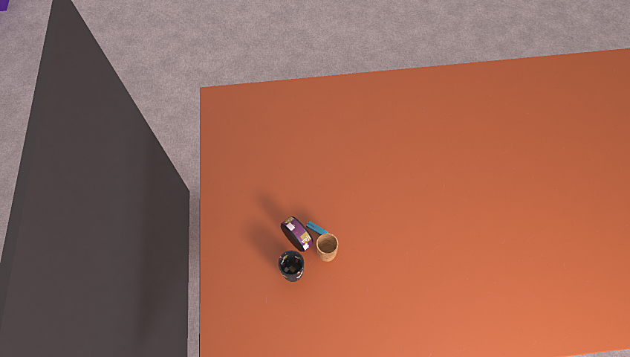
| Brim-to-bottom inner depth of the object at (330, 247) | 6.7 centimetres |
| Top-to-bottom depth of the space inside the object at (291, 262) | 7.8 centimetres |
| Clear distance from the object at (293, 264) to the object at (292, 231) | 1.7 centimetres |
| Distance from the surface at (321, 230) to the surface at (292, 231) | 10.3 centimetres |
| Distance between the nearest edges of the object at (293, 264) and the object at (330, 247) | 4.0 centimetres |
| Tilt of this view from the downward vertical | 26° |
